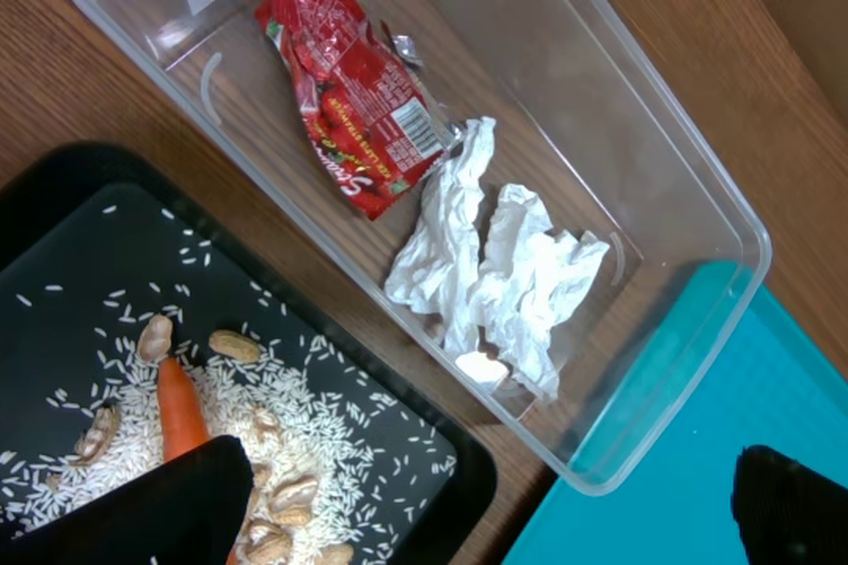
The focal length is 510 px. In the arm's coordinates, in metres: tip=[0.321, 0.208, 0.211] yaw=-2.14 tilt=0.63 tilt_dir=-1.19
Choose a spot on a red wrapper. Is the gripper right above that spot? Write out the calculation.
Red wrapper: pixel (374, 132)
Where the gripper would land: (342, 356)
Gap right in the picture ≈ 0.011 m
Gap up in the picture ≈ 0.124 m
Picture right, in the arm's axes = (cos(yaw), sin(yaw)) = (cos(-2.14), sin(-2.14)) = (-0.539, -0.842)
Picture up, in the arm's axes = (-sin(yaw), cos(yaw)) = (0.842, -0.539)
Move = gap right × picture right + gap up × picture up = 0.011 × (-0.539, -0.842) + 0.124 × (0.842, -0.539) = (0.098, -0.076) m
Target = tip + move = (0.321, 0.208) + (0.098, -0.076) = (0.419, 0.132) m
Distance to move = √(0.098² + (-0.076)²) = 0.124 m
Lined up (within 0.02 m)? 0.124 ≥ 0.02, so no
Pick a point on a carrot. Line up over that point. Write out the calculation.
Carrot: pixel (186, 433)
Where the gripper would land: (342, 356)
Gap right in the picture ≈ -0.076 m
Gap up in the picture ≈ -0.034 m
Picture right, in the arm's axes = (cos(yaw), sin(yaw)) = (cos(-2.14), sin(-2.14)) = (-0.539, -0.842)
Picture up, in the arm's axes = (-sin(yaw), cos(yaw)) = (0.842, -0.539)
Move = gap right × picture right + gap up × picture up = -0.076 × (-0.539, -0.842) + (-0.034) × (0.842, -0.539) = (0.012, 0.082) m
Target = tip + move = (0.321, 0.208) + (0.012, 0.082) = (0.333, 0.290) m
Distance to move = √(0.012² + 0.082²) = 0.083 m
Lined up before the move (within 0.02 m)? 0.083 ≥ 0.02, so no
